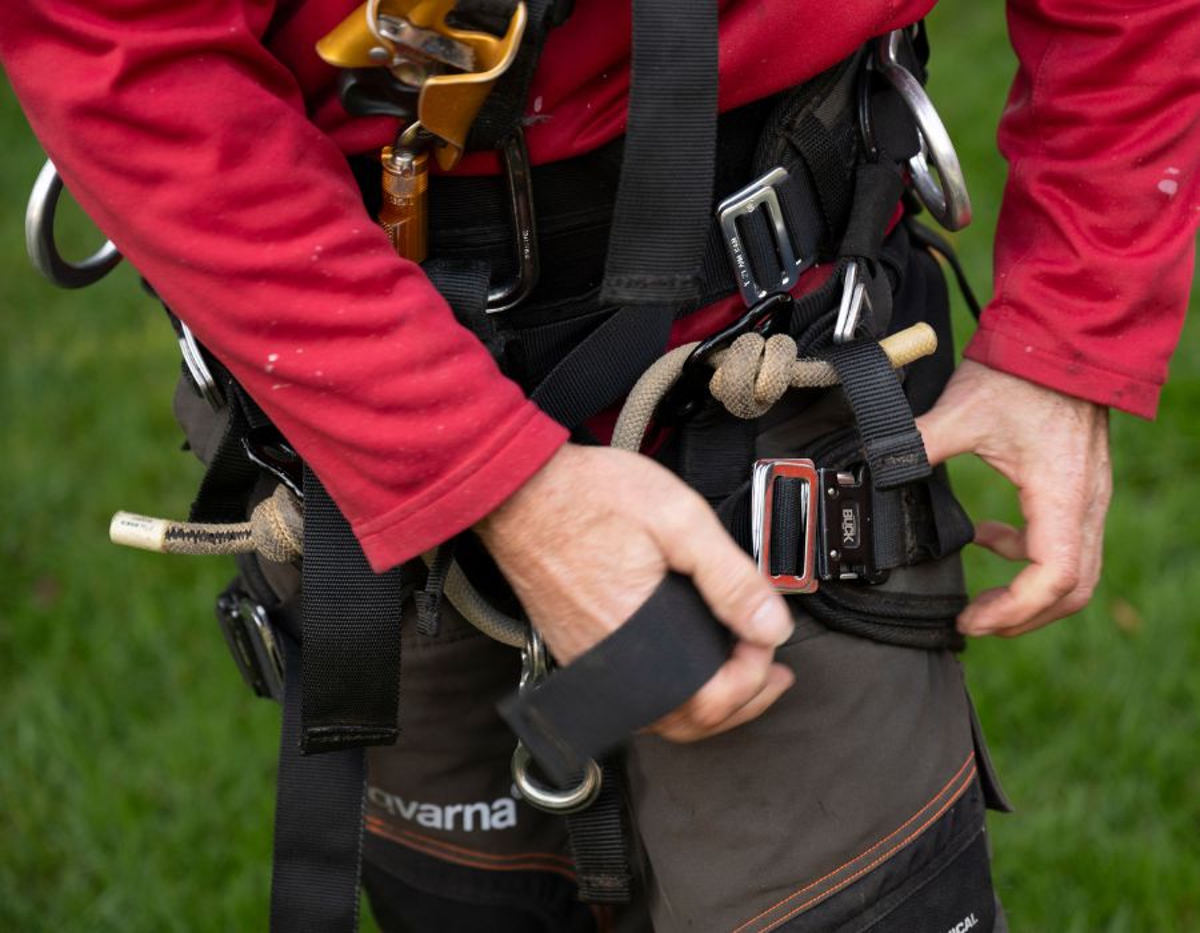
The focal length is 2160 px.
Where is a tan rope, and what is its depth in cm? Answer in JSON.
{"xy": [728, 384], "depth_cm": 98.0}
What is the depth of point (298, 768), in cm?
109.0
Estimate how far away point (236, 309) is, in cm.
90.1
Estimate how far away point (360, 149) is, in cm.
97.9
